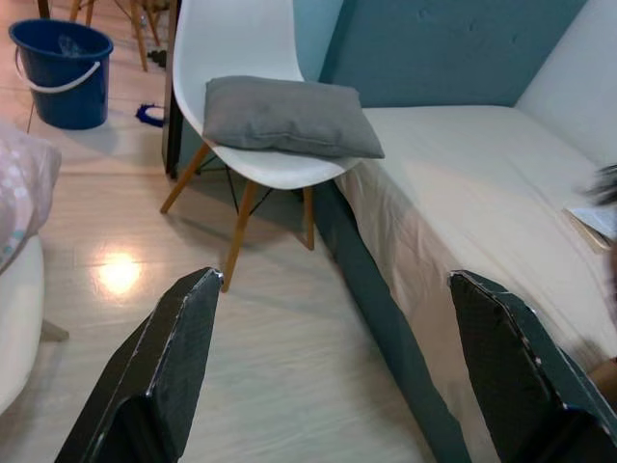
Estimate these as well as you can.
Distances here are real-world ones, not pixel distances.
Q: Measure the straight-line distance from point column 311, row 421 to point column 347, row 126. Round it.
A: About 26 in.
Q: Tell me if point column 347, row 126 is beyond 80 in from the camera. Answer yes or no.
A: no
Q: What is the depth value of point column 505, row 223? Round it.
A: 37 in or so.
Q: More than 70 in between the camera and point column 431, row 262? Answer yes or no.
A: no
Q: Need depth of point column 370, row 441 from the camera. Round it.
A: Estimated at 35 in.
